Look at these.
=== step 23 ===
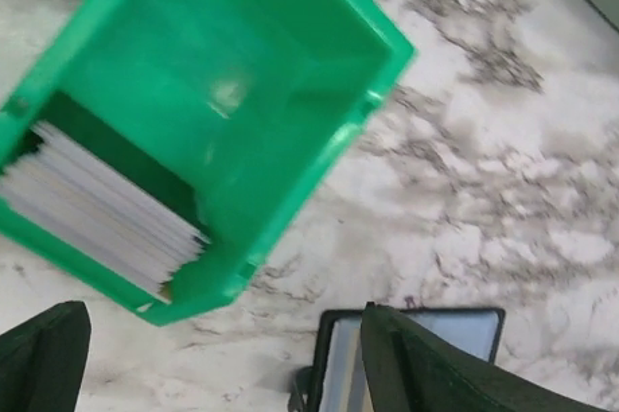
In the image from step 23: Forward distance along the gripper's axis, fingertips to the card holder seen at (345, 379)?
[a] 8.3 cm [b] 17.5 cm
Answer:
a
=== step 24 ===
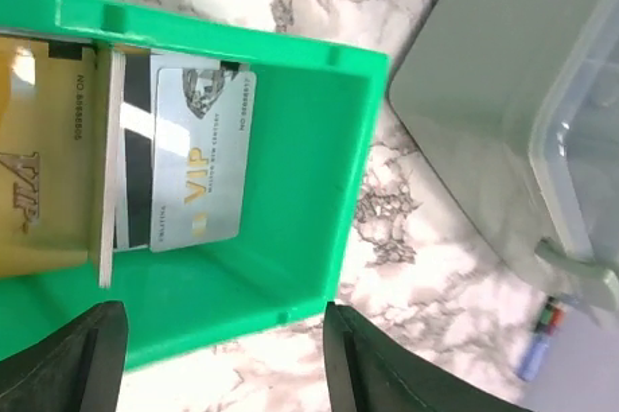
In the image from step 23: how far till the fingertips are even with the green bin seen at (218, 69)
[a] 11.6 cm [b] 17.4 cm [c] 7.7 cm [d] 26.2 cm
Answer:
b
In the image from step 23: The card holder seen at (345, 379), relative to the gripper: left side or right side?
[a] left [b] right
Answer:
b
